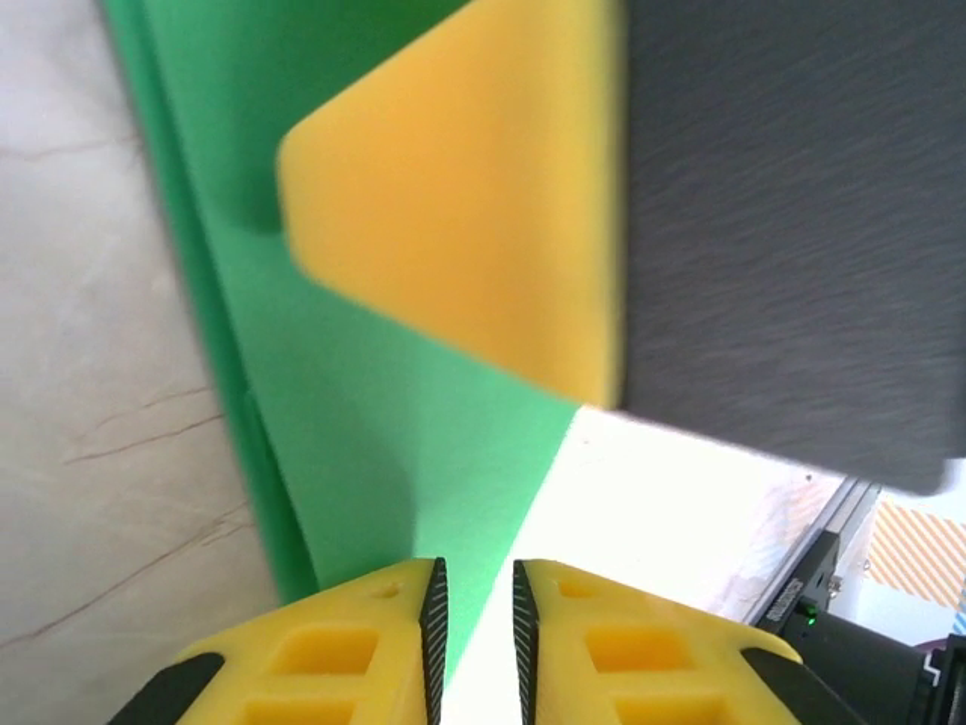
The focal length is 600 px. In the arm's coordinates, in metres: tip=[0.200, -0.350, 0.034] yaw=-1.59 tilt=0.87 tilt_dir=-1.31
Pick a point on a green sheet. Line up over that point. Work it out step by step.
Green sheet: pixel (387, 449)
Where the gripper would land: (402, 548)
Offset right in the image ≈ -0.003 m
Offset up in the image ≈ 0.020 m
Image right, in the arm's axes = (cos(yaw), sin(yaw)) = (cos(-1.59), sin(-1.59)) = (-0.019, -1.000)
Image up, in the arm's axes = (-sin(yaw), cos(yaw)) = (1.000, -0.019)
Move = offset right * image right + offset up * image up = -0.003 * (-0.019, -1.000) + 0.020 * (1.000, -0.019) = (0.020, 0.003) m
New position = tip + move = (0.200, -0.350) + (0.020, 0.003) = (0.220, -0.347) m
Length of the move = sqrt(0.020^2 + 0.003^2) = 0.02022 m
Lined up before moving (within 0.02 m)? 0.02022 >= 0.02, so no
